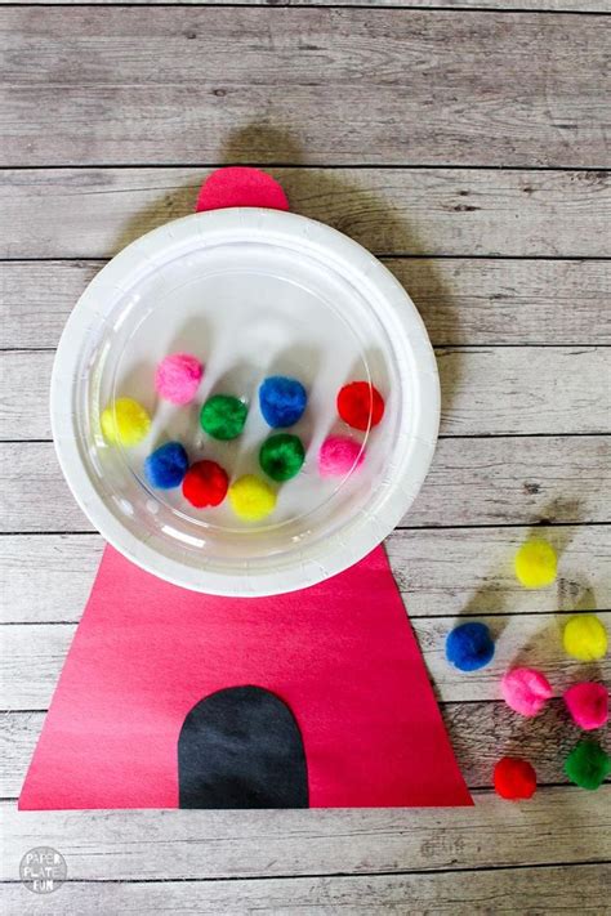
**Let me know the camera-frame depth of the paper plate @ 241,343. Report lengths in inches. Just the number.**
26.8

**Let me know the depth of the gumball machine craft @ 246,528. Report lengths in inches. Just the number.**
27.1

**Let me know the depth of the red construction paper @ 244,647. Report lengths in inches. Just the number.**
27.3

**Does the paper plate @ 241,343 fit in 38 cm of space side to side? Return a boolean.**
true

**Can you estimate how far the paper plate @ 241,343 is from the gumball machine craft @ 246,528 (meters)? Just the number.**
0.110

